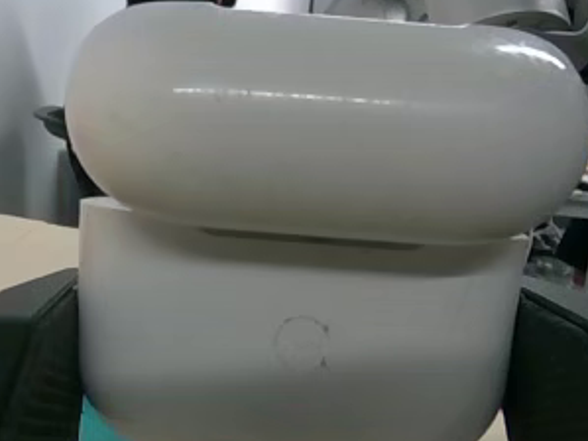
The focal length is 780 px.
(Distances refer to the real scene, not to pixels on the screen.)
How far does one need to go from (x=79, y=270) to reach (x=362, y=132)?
1.48 inches

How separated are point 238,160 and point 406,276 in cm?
2.3

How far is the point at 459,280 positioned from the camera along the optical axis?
0.281ft

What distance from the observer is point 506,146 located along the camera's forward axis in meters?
0.077

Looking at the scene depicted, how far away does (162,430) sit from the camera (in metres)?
0.087

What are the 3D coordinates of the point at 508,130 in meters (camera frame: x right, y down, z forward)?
(0.021, -0.009, 0.077)

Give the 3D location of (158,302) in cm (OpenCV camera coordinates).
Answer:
(-1.5, 0.9, 8.5)

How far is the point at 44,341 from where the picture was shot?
3.05 inches

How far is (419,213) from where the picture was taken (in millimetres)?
79

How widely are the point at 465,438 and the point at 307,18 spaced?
50 mm

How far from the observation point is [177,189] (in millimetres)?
77

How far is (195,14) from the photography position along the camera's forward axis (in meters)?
0.081

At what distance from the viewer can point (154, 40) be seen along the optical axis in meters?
0.077

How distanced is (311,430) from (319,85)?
0.038 metres

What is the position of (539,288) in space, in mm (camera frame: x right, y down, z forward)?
(29, 8, 93)

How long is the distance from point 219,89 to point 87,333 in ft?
0.108

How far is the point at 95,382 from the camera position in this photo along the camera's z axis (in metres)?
0.087
